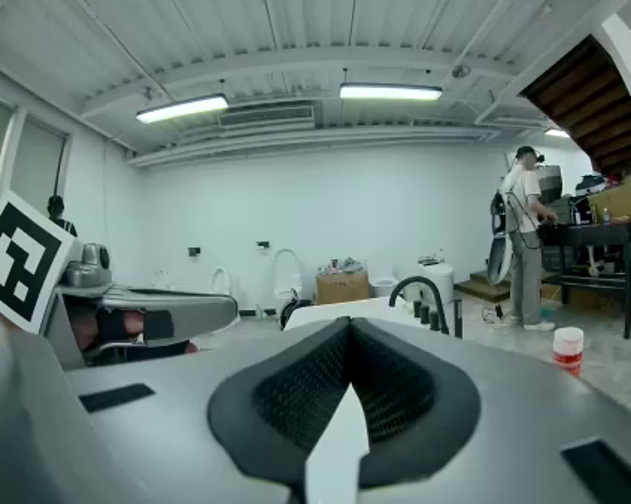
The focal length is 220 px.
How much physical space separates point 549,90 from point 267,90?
16.376ft

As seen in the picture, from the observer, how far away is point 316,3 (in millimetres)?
1490

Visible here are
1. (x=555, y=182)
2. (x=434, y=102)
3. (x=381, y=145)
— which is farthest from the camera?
(x=381, y=145)

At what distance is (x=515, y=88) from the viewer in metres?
2.200

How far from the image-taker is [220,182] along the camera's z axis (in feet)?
14.418

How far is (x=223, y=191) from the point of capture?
440.2 cm

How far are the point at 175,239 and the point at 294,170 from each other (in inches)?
114.26

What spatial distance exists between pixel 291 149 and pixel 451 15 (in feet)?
11.599

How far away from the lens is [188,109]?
2725mm

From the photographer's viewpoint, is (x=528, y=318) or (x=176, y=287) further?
(x=176, y=287)

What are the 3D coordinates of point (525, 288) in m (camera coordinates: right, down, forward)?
(2.348, 0.560, 1.982)

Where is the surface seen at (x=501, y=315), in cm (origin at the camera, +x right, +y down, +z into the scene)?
(242.0, 98.8, 246.6)

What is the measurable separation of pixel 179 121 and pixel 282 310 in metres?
3.867

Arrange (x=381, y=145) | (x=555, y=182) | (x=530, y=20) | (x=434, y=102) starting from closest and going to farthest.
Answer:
(x=530, y=20), (x=555, y=182), (x=434, y=102), (x=381, y=145)

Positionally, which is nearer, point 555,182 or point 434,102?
point 555,182

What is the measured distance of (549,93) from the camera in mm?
2004

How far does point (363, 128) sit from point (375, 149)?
0.698m

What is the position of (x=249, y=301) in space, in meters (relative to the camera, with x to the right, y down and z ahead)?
(-1.283, 0.996, 4.512)

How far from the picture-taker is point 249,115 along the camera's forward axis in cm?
328.3

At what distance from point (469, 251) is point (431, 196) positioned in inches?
59.86

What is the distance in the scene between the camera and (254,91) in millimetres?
2988

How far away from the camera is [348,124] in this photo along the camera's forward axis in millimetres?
4205
